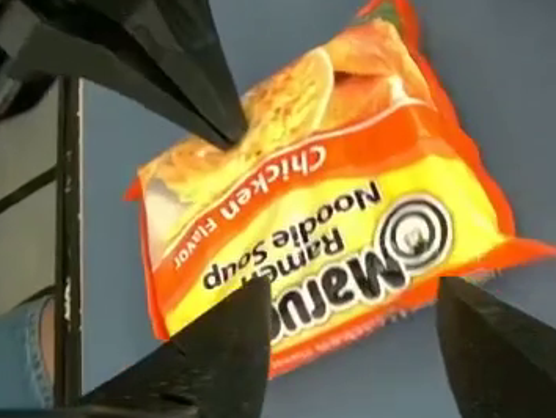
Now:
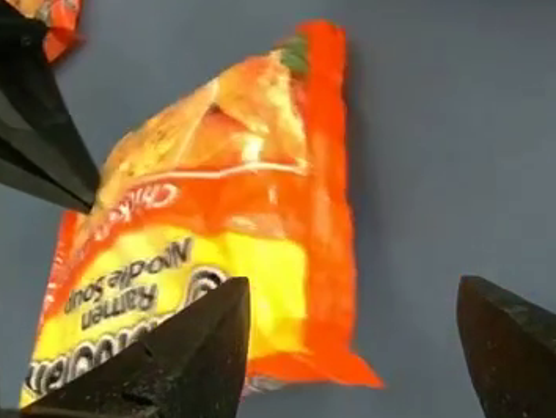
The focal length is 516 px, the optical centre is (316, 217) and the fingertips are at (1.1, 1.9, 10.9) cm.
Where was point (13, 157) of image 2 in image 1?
[158, 79]
